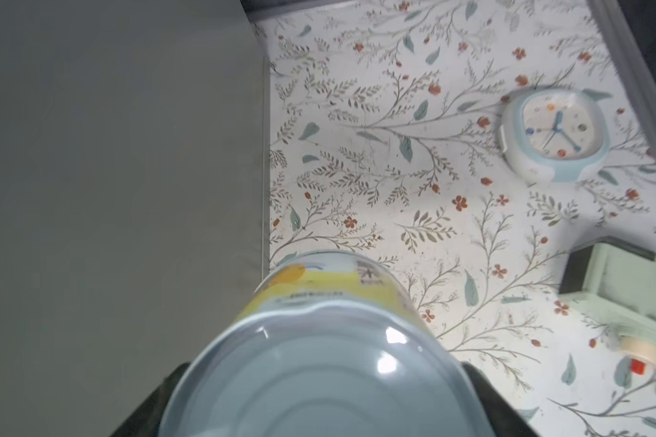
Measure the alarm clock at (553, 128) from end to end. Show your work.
Physical span ≈ 10.3 cm
Opposite edges: (552, 88), (556, 182)
Apparent span = √((556 - 552)² + (182 - 88)²) = 94 px
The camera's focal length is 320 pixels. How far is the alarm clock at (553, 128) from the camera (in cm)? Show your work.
Distance from the camera = focal length · physical span / apparent span = 320 · 10.3 / 94 = 35.1 cm
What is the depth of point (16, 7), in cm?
12.2
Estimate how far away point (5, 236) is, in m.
0.112
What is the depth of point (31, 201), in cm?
12.3
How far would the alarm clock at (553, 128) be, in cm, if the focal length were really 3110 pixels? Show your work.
Distance from the camera = focal length · physical span / apparent span = 3110 · 10.3 / 94 = 340.8 cm
